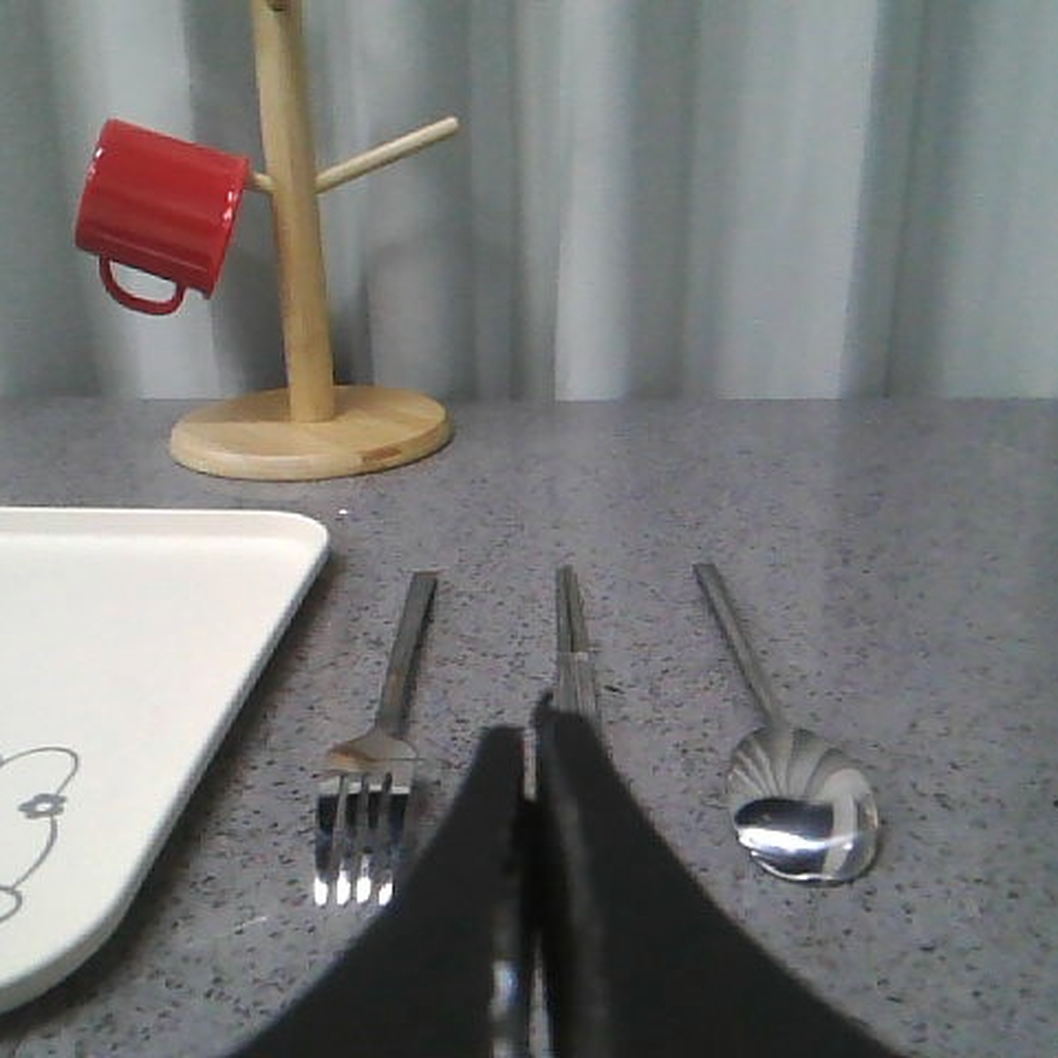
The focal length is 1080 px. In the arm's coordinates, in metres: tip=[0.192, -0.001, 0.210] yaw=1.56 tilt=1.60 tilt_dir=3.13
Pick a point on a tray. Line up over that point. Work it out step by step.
Tray: at (36, 671)
Spot straight below the gripper: below the image
Error right in the image ≈ -0.164 m
Error up in the image ≈ 0.214 m
Image right, in the arm's axes = (cos(yaw), sin(yaw)) = (cos(1.56), sin(1.56)) = (0.011, 1.000)
Image up, in the arm's axes = (-sin(yaw), cos(yaw)) = (-1.000, 0.011)
Move = error right × image right + error up × image up = -0.164 × (0.011, 1.000) + 0.214 × (-1.000, 0.011) = (-0.216, -0.162) m
New position = tip + move = (0.192, -0.001) + (-0.216, -0.162) = (-0.024, -0.163) m
Distance to move = √((-0.216)² + (-0.162)²) = 0.270 m
Lined up to begin with (within 0.02 m)? 0.270 ≥ 0.02, so no
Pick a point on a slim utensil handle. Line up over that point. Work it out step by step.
Slim utensil handle: at (708, 574)
Spot straight below the gripper: below the image
Error right in the image ≈ 0.065 m
Error up in the image ≈ 0.290 m
Image right, in the arm's axes = (cos(yaw), sin(yaw)) = (cos(1.56), sin(1.56)) = (0.011, 1.000)
Image up, in the arm's axes = (-sin(yaw), cos(yaw)) = (-1.000, 0.011)
Move = error right × image right + error up × image up = 0.065 × (0.011, 1.000) + 0.290 × (-1.000, 0.011) = (-0.289, 0.068) m
New position = tip + move = (0.192, -0.001) + (-0.289, 0.068) = (-0.097, 0.067) m
Distance to move = √((-0.289)² + 0.068²) = 0.297 m
Lined up to begin with (within 0.02 m)? 0.297 ≥ 0.02, so no
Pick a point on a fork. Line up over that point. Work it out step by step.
Fork: at (364, 787)
Spot straight below the gripper: below the image
Error right in the image ≈ -0.044 m
Error up in the image ≈ 0.129 m
Image right, in the arm's axes = (cos(yaw), sin(yaw)) = (cos(1.56), sin(1.56)) = (0.011, 1.000)
Image up, in the arm's axes = (-sin(yaw), cos(yaw)) = (-1.000, 0.011)
Move = error right × image right + error up × image up = -0.044 × (0.011, 1.000) + 0.129 × (-1.000, 0.011) = (-0.129, -0.043) m
New position = tip + move = (0.192, -0.001) + (-0.129, -0.043) = (0.063, -0.044) m
Distance to move = √((-0.129)² + (-0.043)²) = 0.136 m
Lined up to begin with (within 0.02 m)? 0.136 ≥ 0.02, so no
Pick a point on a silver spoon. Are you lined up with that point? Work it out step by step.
Silver spoon: at (801, 799)
Spot straight below the gripper: below the image
Error right in the image ≈ 0.064 m
Error up in the image ≈ 0.137 m
Image right, in the arm's axes = (cos(yaw), sin(yaw)) = (cos(1.56), sin(1.56)) = (0.011, 1.000)
Image up, in the arm's axes = (-sin(yaw), cos(yaw)) = (-1.000, 0.011)
Move = error right × image right + error up × image up = 0.064 × (0.011, 1.000) + 0.137 × (-1.000, 0.011) = (-0.136, 0.066) m
New position = tip + move = (0.192, -0.001) + (-0.136, 0.066) = (0.056, 0.065) m
Distance to move = √((-0.136)² + 0.066²) = 0.151 m
Lined up (within 0.02 m)? 0.151 ≥ 0.02, so no
